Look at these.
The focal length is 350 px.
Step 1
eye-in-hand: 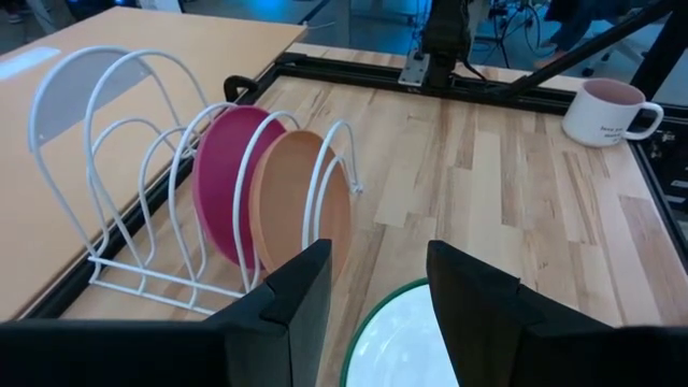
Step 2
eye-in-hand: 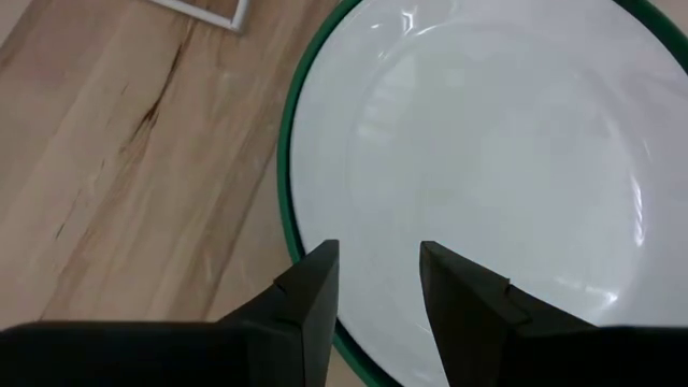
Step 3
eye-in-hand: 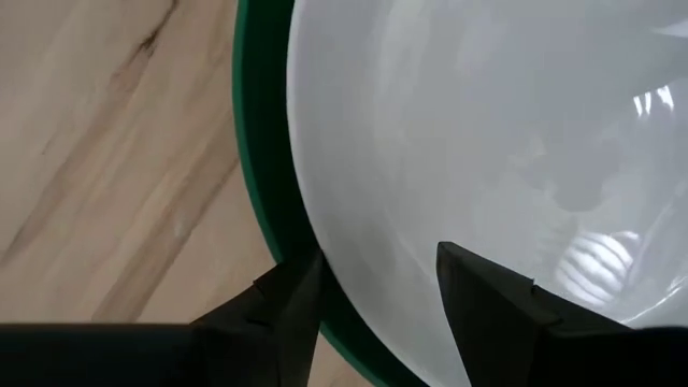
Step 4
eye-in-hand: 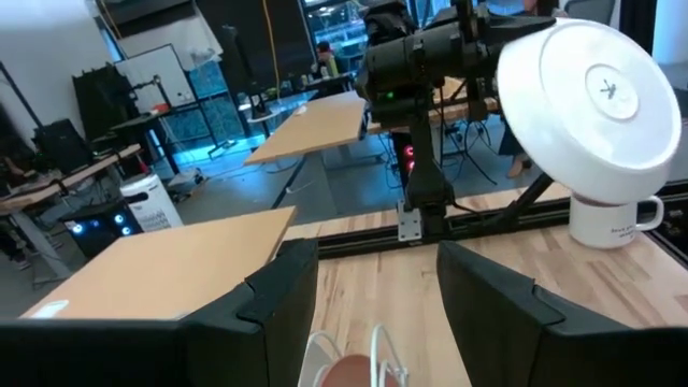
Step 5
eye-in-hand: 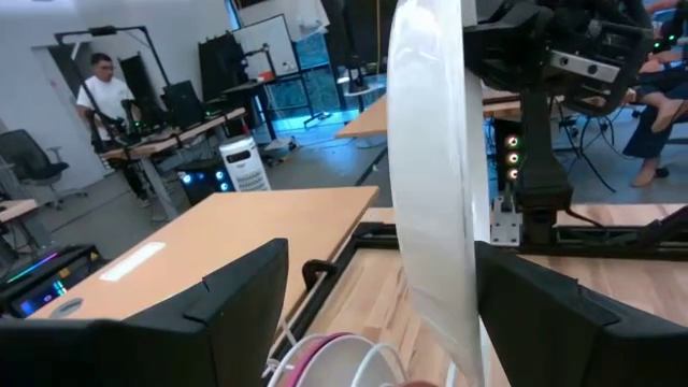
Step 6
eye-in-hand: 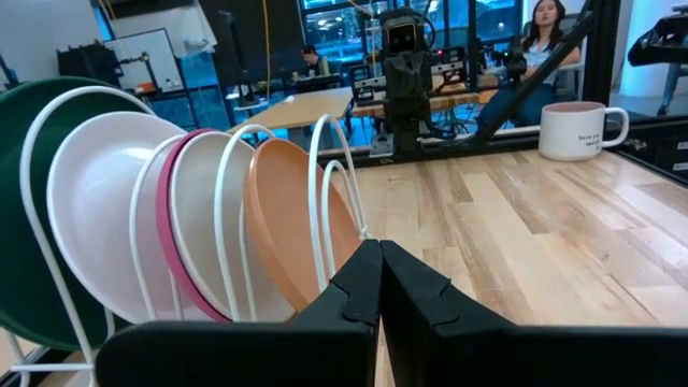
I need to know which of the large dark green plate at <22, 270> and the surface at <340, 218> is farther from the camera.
Between the large dark green plate at <22, 270> and the surface at <340, 218>, the more distant from the lens is the surface at <340, 218>.
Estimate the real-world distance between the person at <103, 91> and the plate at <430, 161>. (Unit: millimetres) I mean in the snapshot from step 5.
Straight-line distance, the person at <103, 91> to the plate at <430, 161>: 3991 mm.
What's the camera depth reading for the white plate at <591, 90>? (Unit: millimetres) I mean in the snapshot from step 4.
From the lens, the white plate at <591, 90> is about 332 mm away.
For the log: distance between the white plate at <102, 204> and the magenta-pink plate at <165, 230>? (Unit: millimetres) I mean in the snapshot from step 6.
Taking depth into account, the white plate at <102, 204> and the magenta-pink plate at <165, 230> are 61 mm apart.
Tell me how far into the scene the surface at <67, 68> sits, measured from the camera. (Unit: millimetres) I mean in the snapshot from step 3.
The surface at <67, 68> lies at roughly 166 mm from the camera.
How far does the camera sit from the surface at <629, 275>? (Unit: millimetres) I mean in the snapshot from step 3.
From the look of it, the surface at <629, 275> is 165 mm from the camera.
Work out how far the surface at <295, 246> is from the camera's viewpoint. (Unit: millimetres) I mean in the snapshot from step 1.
The estimated depth of the surface at <295, 246> from the camera is 370 mm.
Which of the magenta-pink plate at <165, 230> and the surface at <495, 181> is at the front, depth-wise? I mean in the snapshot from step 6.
The magenta-pink plate at <165, 230> and the surface at <495, 181> differ in depth, and the closer of them is the magenta-pink plate at <165, 230>.
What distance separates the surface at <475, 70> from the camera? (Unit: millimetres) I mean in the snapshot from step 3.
Looking through the camera, the surface at <475, 70> is about 155 mm away.
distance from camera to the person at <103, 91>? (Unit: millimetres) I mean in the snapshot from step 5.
The distance between the camera and the person at <103, 91> comes out to 3211 mm.
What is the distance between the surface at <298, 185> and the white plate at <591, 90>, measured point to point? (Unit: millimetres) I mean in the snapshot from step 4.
The surface at <298, 185> and the white plate at <591, 90> are 3332 mm apart.
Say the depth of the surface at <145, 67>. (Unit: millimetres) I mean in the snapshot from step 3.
The distance between the lens and the surface at <145, 67> is 167 mm.
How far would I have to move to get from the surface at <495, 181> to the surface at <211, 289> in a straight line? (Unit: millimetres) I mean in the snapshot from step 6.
The straight-line distance between the surface at <495, 181> and the surface at <211, 289> is 561 mm.
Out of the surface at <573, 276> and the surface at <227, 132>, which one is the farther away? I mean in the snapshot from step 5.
Of the surface at <573, 276> and the surface at <227, 132>, the more remote from the camera is the surface at <227, 132>.
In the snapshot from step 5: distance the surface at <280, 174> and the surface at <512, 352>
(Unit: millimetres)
From the surface at <280, 174> to the surface at <512, 352> it is 3906 mm.
